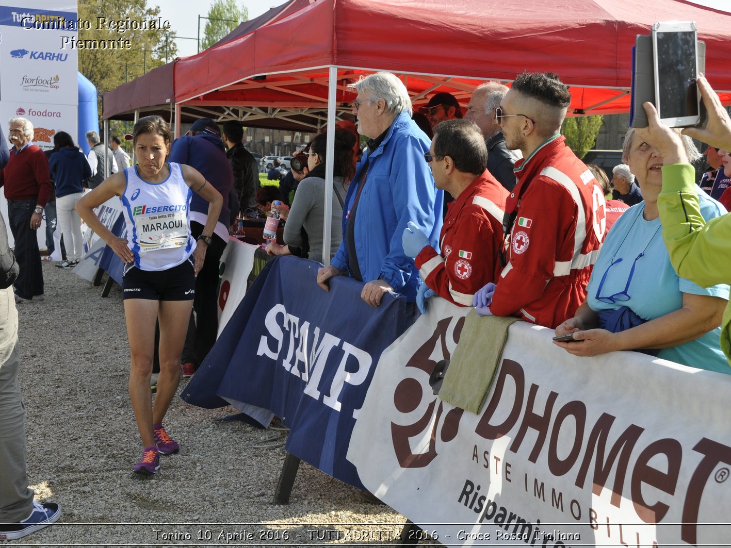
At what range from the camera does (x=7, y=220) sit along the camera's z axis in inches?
510

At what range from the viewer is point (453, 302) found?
2.97 meters

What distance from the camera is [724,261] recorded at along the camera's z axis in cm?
181

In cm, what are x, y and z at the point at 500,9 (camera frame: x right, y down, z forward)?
(89, -175, 465)

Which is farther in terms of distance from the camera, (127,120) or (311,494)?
(127,120)

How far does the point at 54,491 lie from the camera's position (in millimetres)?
3770

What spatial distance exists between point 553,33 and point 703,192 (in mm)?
2456

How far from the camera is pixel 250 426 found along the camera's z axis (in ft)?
15.9

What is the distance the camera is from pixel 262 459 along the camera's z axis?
4.27m

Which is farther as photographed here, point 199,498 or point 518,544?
point 199,498

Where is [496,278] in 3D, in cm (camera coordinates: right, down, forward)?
(55, 2, 299)

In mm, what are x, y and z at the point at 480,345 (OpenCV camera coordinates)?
(443, 275, 2718)

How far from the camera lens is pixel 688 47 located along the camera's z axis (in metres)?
1.84

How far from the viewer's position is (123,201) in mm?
4234

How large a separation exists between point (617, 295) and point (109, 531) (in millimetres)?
2555

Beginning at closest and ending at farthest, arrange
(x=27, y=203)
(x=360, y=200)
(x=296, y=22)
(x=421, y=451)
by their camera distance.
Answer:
(x=421, y=451) → (x=360, y=200) → (x=296, y=22) → (x=27, y=203)

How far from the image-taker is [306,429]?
363 cm

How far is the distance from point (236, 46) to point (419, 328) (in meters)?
3.46

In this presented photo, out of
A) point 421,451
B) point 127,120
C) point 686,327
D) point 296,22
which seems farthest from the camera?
point 127,120

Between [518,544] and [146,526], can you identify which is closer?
[518,544]

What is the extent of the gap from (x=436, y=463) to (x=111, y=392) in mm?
3590

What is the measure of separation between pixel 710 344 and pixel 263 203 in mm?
7179

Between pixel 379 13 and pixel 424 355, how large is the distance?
2.15 m
